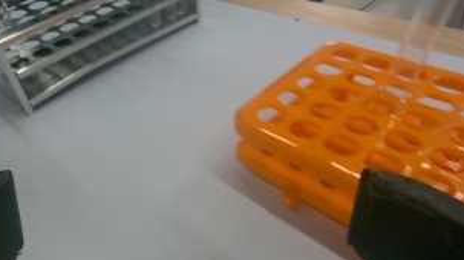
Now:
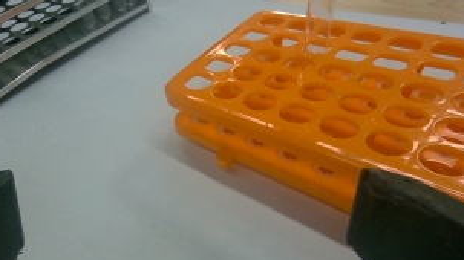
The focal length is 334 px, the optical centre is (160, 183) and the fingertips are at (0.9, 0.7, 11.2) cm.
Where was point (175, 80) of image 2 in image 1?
[246, 108]
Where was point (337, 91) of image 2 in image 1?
[426, 143]
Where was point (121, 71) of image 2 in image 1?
[170, 83]
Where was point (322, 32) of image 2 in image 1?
[403, 74]
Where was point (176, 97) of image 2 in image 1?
[245, 125]
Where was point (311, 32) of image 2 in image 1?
[392, 73]
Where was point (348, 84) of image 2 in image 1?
[438, 137]
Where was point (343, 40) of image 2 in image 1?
[426, 85]
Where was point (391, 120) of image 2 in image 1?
out of view
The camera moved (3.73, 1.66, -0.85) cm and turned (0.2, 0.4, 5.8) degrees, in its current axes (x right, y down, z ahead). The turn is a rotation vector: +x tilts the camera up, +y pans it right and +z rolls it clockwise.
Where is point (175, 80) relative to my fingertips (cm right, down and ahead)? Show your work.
Match in image 1: (246, 108)
Lens distortion: small
With the camera's turn undone = (246, 108) rotated by (-0.2, -0.4, -5.8) degrees = (236, 101)
Shift in x = 236 - 175 = 61 px
Pixels from centre = 236 - 160 = 76 px
Depth = (focal length * move right - pixels from centre * move ahead) / shift = (334 * 3.73 - 76 * (-0.85)) / 61 = (1245.82 - (-64.6)) / 61 = 1310.42 / 61 = 21.5 cm
Right of the camera = (x - centre x) * depth / focal length = (175 - 160) * 21.5 / 334 = 1.0 cm
Down from the camera = (y - centre y) * depth / focal length = (80 - 183) * 21.5 / 334 = -6.6 cm
Offset = (right, down, depth) - fingertips = (1.0, -6.6, 21.5) - (0.9, 0.7, 11.2) = (0.1, -7.3, 10.3) cm
Is that point where the fingertips would close? no
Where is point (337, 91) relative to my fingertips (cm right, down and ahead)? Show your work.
Match in image 1: (426, 143)
Lens distortion: small
With the camera's turn undone = (426, 143) rotated by (-0.2, -0.4, -5.8) degrees = (417, 118)
Shift in x = 417 - 337 = 80 px
Pixels from centre = 417 - 160 = 257 px
Depth = (focal length * move right - pixels from centre * move ahead) / shift = (334 * 3.73 - 257 * (-0.85)) / 80 = (1245.82 - (-218.45)) / 80 = 1464.27 / 80 = 18.3 cm
Right of the camera ≈ 9.8 cm
Down from the camera ≈ -5.1 cm
Offset = (right, down, depth) - fingertips = (9.8, -5.1, 18.3) - (0.9, 0.7, 11.2) = (8.9, -5.8, 7.1) cm
Is that point where the fingertips would close? no
